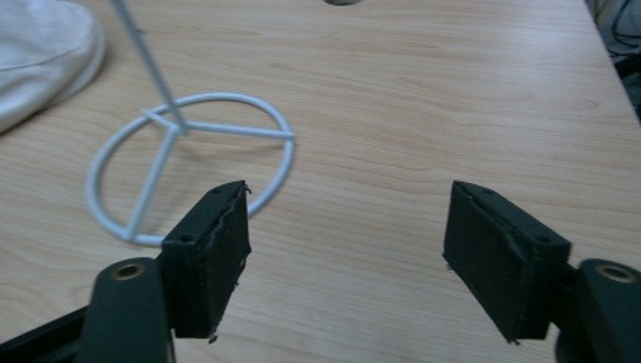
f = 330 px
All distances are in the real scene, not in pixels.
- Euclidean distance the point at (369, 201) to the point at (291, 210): 4.6 centimeters.
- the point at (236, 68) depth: 29.4 centimeters.
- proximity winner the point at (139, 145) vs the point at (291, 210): The point at (291, 210).
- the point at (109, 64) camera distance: 31.7 centimeters.
